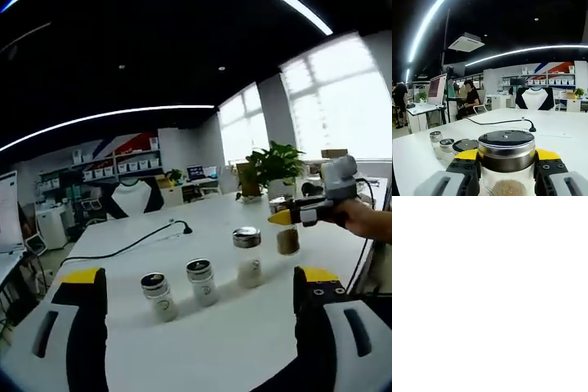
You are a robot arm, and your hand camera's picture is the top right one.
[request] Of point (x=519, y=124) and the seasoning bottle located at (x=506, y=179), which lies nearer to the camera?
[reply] the seasoning bottle located at (x=506, y=179)
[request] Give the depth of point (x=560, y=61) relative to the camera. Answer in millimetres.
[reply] 4099 mm
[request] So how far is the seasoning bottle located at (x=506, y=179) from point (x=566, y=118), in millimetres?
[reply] 793 mm
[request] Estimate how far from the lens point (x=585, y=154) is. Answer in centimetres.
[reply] 18.2 cm
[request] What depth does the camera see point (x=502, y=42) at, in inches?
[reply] 135.2 in
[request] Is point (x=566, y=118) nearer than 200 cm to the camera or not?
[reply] yes
